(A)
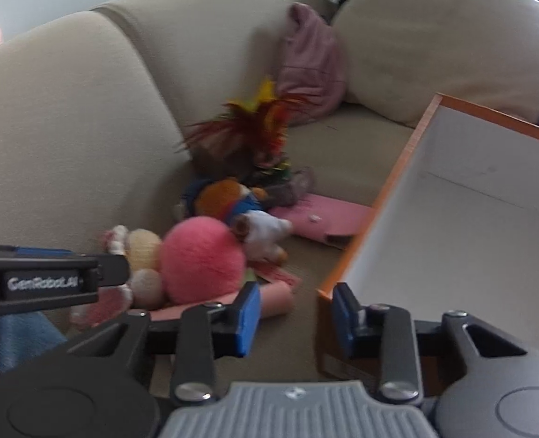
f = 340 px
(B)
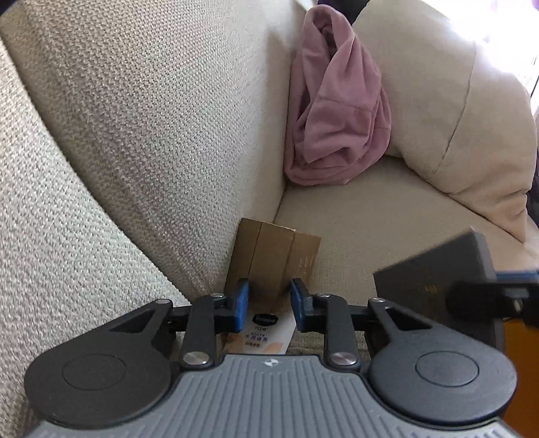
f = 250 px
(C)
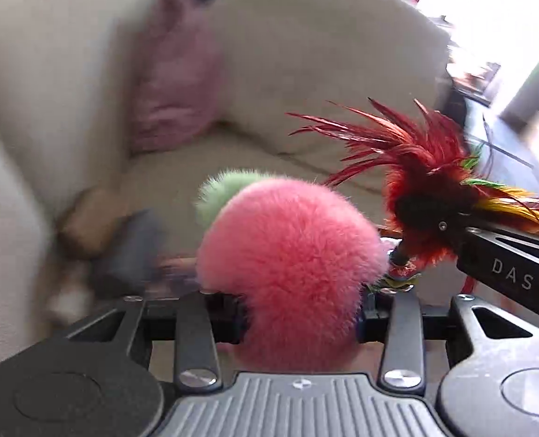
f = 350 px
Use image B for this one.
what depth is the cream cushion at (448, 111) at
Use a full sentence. The cream cushion at (448, 111) is at a depth of 22.6 cm.
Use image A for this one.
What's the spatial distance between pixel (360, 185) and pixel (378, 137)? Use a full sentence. The actual distance between pixel (360, 185) and pixel (378, 137) is close to 11.8 cm.
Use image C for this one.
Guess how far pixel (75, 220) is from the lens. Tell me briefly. Pixel (75, 220) is at a depth of 28.5 cm.
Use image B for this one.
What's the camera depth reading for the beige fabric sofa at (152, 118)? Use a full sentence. The depth of the beige fabric sofa at (152, 118) is 8.0 cm.
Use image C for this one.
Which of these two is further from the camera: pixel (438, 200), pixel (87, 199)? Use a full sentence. Of pixel (438, 200) and pixel (87, 199), the camera is farther from pixel (87, 199).
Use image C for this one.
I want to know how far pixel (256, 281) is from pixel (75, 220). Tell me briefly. As the crow flies, pixel (256, 281) to pixel (75, 220) is 25.2 cm.
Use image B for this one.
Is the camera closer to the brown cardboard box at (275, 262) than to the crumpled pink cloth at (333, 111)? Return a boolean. True
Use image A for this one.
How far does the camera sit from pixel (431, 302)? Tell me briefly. Pixel (431, 302) lies at roughly 27.8 cm from the camera.
